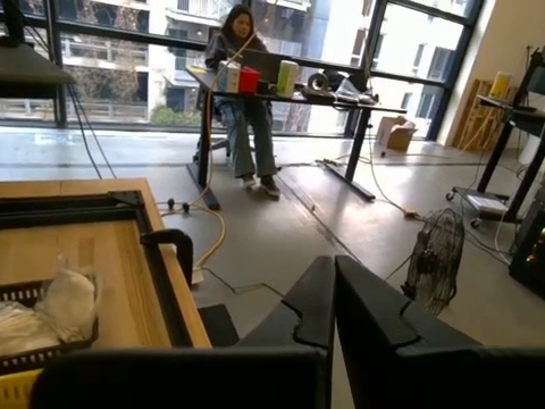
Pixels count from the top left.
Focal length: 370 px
Query: How far off is the spot at x=502, y=307 from whoever took this picture, in centimetres? Number only.
Result: 200
Query: Compute the depth of the spot at x=50, y=149 in camera coordinates. [centimetres] Number only.
Result: 297
Query: What is the depth value of the spot at x=418, y=96, in centimetres? Number only.
Result: 494
Query: Estimate the distance between the camera and the spot at x=273, y=274. [centimetres] Number only.
Result: 202
Query: Is it the spot at x=25, y=144 or the spot at x=361, y=71 that's farther from the camera?
Result: spot at x=361, y=71
Query: How far does the camera sit from the spot at x=299, y=319, in centimetres? Number only.
Result: 7
